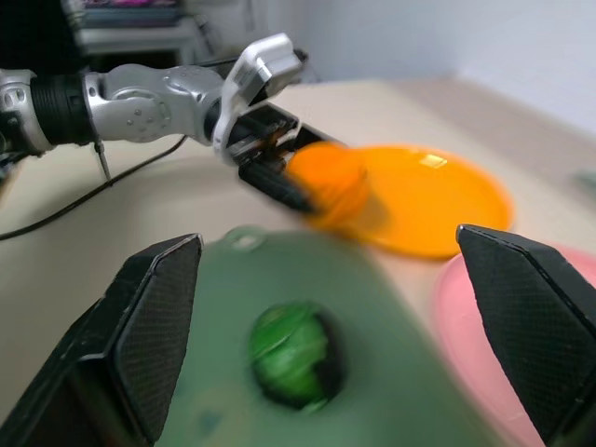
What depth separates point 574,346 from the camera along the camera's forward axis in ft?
0.199

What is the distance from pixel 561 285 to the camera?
66mm

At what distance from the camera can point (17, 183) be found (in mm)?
429

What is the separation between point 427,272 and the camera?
0.316m

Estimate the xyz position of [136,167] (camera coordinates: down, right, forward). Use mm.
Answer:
(-69, -194, 452)

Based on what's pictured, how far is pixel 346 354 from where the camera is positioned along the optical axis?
252 millimetres

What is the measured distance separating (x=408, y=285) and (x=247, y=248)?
0.468 feet

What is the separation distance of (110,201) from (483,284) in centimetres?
39.2

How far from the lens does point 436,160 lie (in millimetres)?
450

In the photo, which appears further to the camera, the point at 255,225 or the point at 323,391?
the point at 255,225

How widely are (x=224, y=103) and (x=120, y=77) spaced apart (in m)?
0.098

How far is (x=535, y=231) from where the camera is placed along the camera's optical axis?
0.366 m

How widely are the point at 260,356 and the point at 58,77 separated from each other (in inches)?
11.19

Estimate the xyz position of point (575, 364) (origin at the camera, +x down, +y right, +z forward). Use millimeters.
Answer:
(24, 47, 60)

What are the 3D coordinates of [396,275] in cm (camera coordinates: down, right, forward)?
(4.5, 8.8, 31.4)

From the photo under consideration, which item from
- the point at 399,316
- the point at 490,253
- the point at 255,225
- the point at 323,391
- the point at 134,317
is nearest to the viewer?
the point at 134,317

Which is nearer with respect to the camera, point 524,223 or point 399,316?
point 399,316

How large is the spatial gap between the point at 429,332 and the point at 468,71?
64.0 centimetres

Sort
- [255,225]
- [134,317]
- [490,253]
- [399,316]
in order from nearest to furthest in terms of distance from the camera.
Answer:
[134,317] → [490,253] → [399,316] → [255,225]

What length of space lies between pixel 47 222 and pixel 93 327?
0.371m

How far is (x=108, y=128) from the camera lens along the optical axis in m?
0.320

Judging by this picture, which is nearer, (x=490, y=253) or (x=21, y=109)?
(x=490, y=253)

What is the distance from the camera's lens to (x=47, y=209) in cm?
38.4
